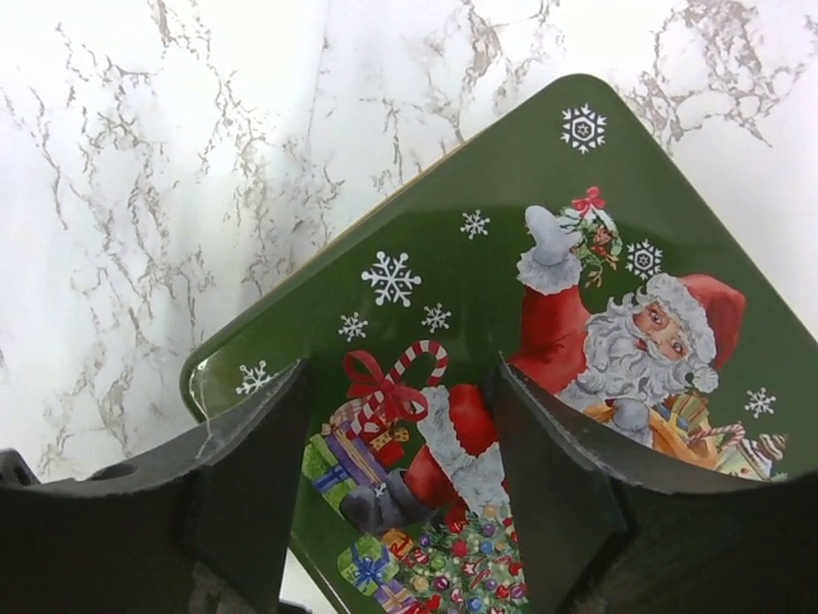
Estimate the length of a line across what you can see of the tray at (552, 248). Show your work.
Actual span ≈ 16.7 cm
Edges: (296, 555), (730, 238)
Span in pixels = sqrt((730 - 296)^2 + (555 - 238)^2) = 537 px
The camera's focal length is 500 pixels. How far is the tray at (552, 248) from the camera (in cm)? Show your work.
Distance from the camera = focal length * actual span / span in pixels = 500 * 16.7 / 537 = 15.5 cm
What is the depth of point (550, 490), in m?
0.090
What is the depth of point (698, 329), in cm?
15.1
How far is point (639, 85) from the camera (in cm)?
21.3
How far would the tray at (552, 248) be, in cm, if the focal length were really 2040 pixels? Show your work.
Distance from the camera = focal length * actual span / span in pixels = 2040 * 16.7 / 537 = 63.4 cm
